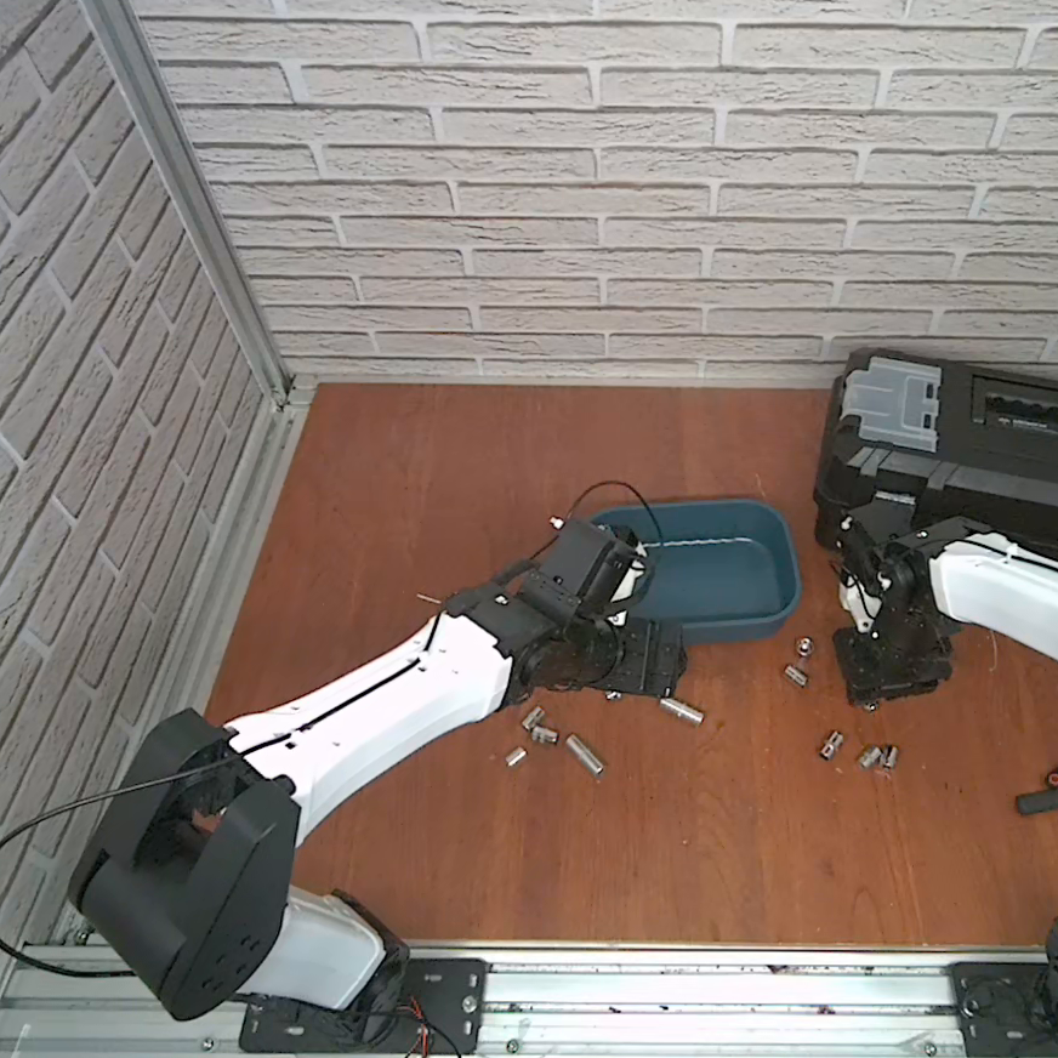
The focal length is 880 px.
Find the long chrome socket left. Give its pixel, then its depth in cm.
(580, 749), 89.5 cm
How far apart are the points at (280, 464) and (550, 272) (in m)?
0.438
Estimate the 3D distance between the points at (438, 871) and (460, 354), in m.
0.681
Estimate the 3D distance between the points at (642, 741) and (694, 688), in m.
0.083
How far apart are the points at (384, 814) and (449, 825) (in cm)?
6.6
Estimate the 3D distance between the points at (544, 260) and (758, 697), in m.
0.595
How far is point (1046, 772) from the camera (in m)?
0.890
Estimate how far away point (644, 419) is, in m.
1.208
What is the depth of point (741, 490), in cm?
111.9
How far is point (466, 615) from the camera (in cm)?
60.6
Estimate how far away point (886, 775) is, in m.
0.890
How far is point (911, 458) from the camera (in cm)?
92.2
